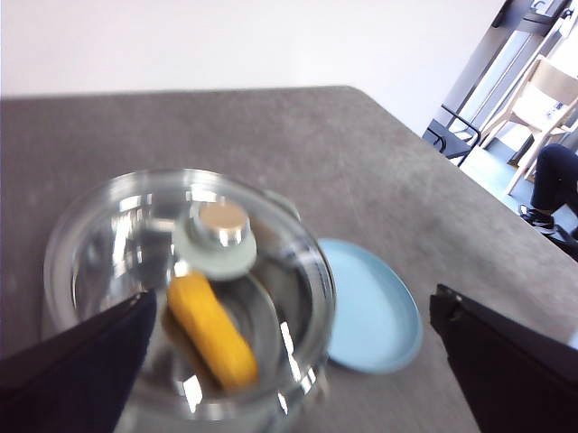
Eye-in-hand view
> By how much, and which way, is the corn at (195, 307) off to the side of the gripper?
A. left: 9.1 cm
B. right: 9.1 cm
A. left: 9.1 cm
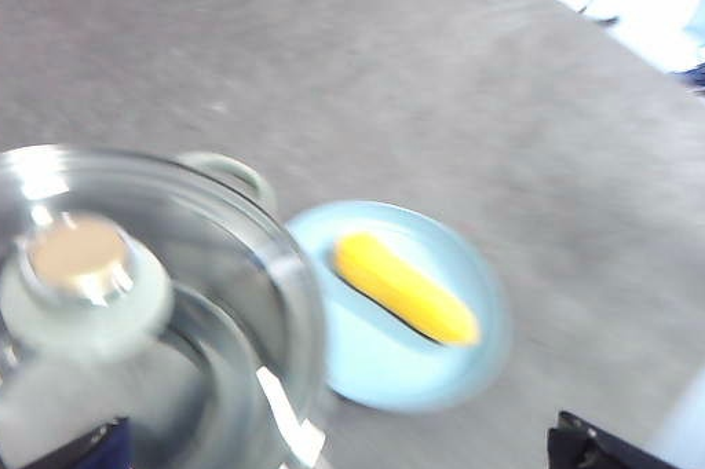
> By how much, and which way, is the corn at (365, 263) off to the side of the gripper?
Right: 1.8 cm
